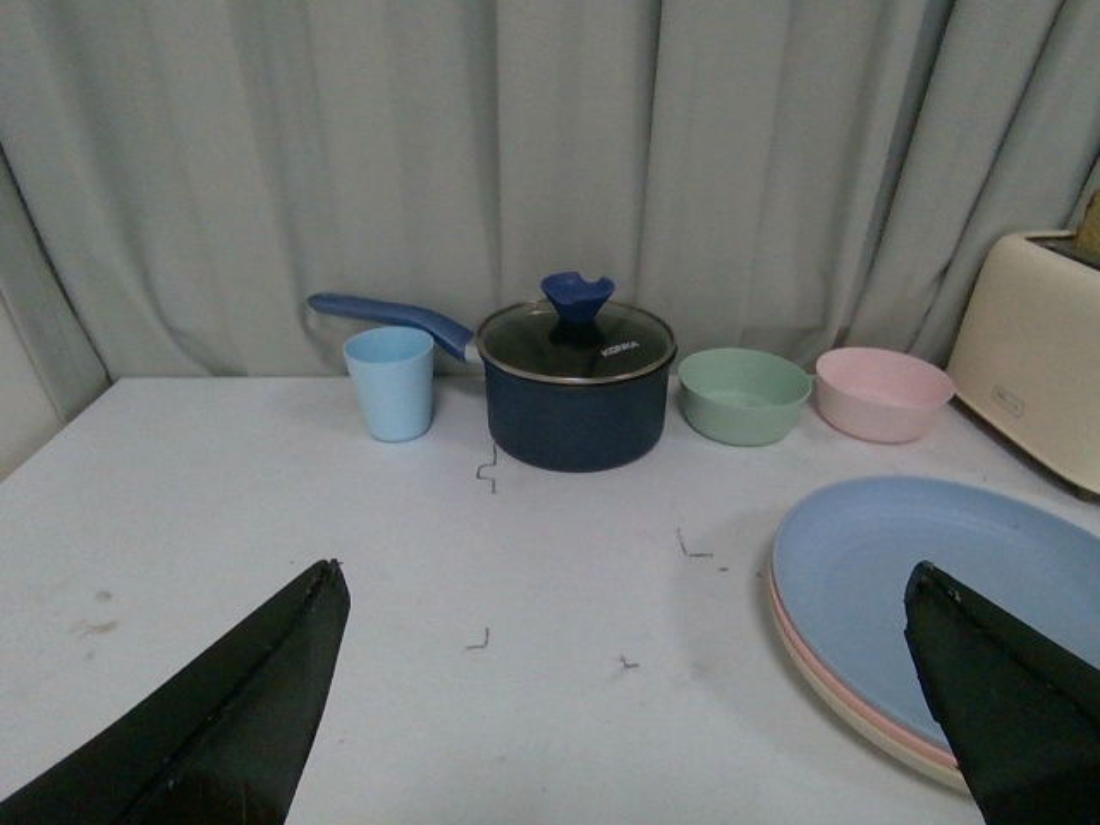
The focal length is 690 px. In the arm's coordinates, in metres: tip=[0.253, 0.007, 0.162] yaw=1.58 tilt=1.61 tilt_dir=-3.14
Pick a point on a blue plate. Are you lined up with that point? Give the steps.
Blue plate: at (853, 540)
Spot straight below the gripper: below the picture
Offset right in the picture ≈ 0.211 m
Offset up in the picture ≈ 0.304 m
Picture right, in the arm's axes = (cos(yaw), sin(yaw)) = (cos(1.58), sin(1.58)) = (-0.009, 1.000)
Picture up, in the arm's axes = (-sin(yaw), cos(yaw)) = (-1.000, -0.009)
Move = offset right × picture right + offset up × picture up = 0.211 × (-0.009, 1.000) + 0.304 × (-1.000, -0.009) = (-0.306, 0.208) m
New position = tip + move = (0.253, 0.007) + (-0.306, 0.208) = (-0.053, 0.215) m
Distance to move = √((-0.306)² + 0.208²) = 0.370 m
Lined up (within 0.02 m)? 0.370 ≥ 0.02, so no
